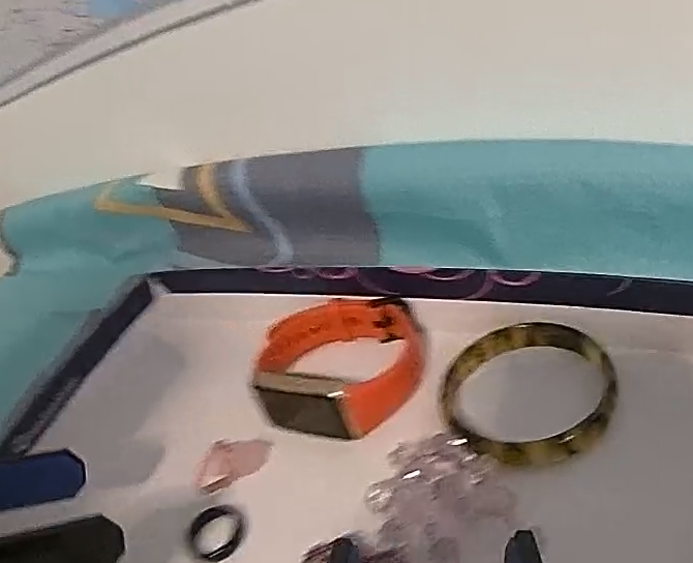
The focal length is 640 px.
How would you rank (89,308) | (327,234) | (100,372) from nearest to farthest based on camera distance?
(100,372) → (327,234) → (89,308)

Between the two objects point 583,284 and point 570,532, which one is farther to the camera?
point 583,284

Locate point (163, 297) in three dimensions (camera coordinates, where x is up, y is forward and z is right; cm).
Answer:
(-0.6, 33.1, -9.8)

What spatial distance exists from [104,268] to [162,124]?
4.90 inches

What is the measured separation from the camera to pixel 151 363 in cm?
31.1

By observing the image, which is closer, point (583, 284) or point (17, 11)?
point (583, 284)

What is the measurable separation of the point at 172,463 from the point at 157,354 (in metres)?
0.08

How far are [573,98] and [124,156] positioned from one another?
0.32m

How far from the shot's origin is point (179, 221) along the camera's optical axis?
42.7 cm

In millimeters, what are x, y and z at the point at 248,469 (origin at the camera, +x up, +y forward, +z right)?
(-68, 226, -37)

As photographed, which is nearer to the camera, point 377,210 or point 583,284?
point 583,284

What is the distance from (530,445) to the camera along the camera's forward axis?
0.599 feet

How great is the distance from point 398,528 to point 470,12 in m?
0.22

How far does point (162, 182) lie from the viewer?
1.369 feet

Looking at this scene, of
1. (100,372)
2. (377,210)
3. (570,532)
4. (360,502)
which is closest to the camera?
(570,532)

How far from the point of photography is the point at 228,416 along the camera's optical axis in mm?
257

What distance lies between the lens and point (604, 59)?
9.56 inches

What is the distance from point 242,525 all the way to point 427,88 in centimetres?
21.3

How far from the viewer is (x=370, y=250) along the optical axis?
0.35 meters

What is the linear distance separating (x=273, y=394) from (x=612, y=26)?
200 millimetres

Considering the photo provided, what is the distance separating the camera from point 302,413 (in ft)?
0.74

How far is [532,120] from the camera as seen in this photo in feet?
0.91

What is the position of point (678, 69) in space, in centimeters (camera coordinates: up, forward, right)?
(9.4, 22.7, 13.1)
